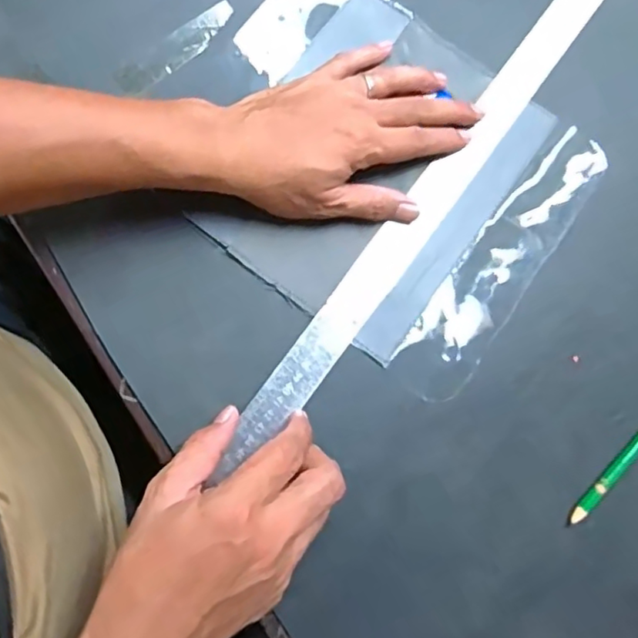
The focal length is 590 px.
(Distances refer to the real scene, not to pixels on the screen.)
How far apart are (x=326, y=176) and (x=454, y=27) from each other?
17.3 cm

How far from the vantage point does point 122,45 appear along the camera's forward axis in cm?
39.3

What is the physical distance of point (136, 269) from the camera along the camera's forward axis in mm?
383

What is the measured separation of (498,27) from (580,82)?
0.234 feet

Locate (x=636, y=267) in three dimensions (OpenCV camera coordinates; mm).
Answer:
(217, -36, 421)

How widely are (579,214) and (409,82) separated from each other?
5.98 inches

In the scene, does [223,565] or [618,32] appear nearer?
[223,565]

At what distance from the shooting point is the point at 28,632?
30.9 centimetres

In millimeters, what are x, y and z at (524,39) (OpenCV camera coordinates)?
(150, -206, 431)

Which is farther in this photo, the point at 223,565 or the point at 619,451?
the point at 619,451

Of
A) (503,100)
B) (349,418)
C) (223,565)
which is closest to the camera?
(223,565)

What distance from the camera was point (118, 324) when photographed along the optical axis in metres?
0.381

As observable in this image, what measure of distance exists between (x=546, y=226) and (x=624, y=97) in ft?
0.392

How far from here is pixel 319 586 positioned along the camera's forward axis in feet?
1.190

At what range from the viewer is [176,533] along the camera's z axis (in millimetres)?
295

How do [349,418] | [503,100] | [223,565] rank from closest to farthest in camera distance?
1. [223,565]
2. [349,418]
3. [503,100]

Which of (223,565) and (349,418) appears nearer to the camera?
(223,565)

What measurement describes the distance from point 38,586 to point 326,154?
29.1 cm

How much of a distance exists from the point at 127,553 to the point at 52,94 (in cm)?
24.9

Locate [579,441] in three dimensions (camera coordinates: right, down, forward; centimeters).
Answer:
(16.4, 7.6, 39.3)

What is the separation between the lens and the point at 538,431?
390 mm

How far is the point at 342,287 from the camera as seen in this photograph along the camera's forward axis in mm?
390

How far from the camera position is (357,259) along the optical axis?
39.3cm
